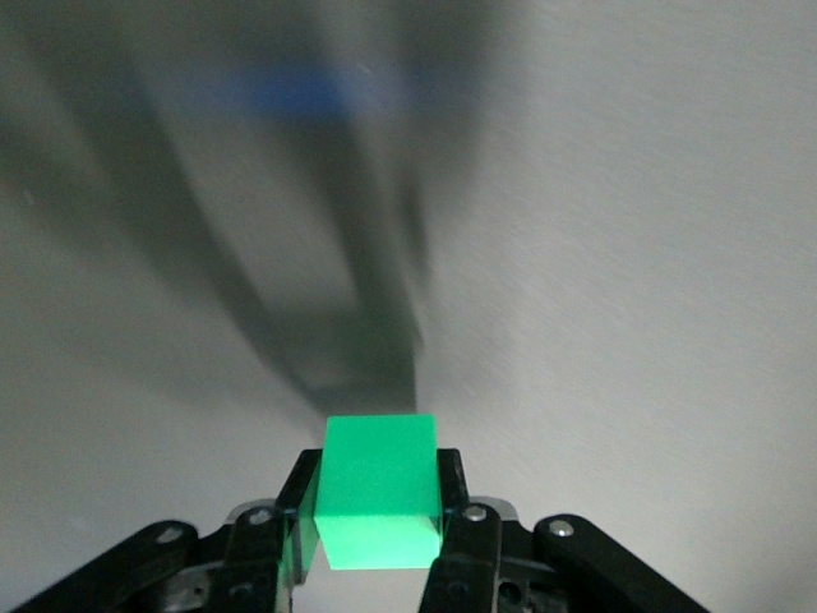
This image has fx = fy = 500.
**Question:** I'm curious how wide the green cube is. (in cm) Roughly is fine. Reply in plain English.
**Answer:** The physical width of the green cube comes out to 3cm.

